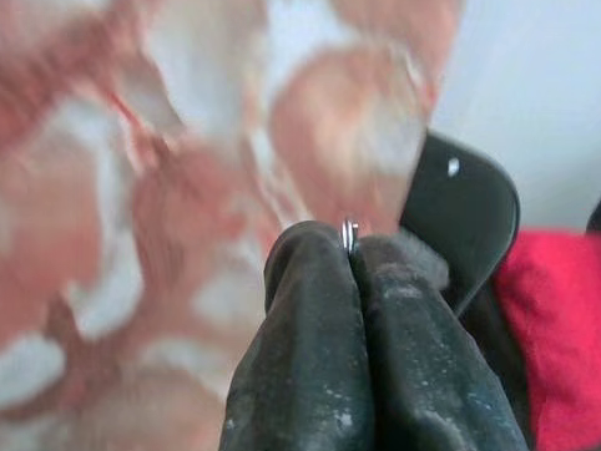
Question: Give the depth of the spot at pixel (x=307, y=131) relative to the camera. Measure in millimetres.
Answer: 201mm

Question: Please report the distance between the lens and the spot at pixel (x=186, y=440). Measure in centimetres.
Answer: 23.8cm

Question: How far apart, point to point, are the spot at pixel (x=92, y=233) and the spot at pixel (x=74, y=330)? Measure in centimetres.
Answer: 3.6cm

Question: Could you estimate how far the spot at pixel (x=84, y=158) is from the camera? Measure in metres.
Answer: 0.145m

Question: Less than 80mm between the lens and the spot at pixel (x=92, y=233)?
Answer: nope

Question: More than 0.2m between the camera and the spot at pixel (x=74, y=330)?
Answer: nope

